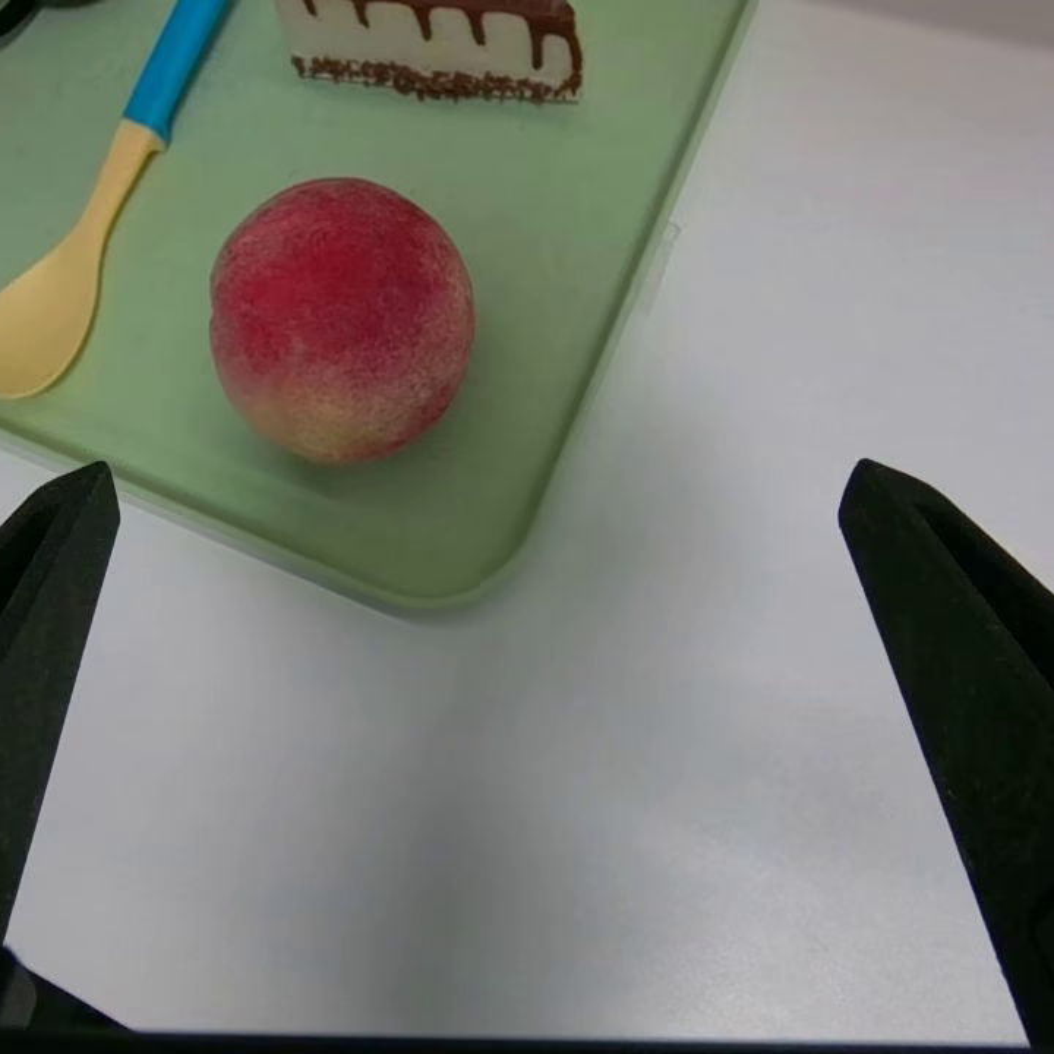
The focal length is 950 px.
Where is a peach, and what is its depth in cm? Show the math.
Position in the image: (340, 314)
Edges: (342, 177), (342, 463)
Apparent size = 463 − 177 = 286 px
Physical size ≈ 7.3 cm
Distance = focal length × physical size ÷ apparent size = 950 × 7.3 ÷ 286 = 24.2 cm
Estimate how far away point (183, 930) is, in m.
0.277
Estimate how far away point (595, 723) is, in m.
0.266
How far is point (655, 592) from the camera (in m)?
0.270
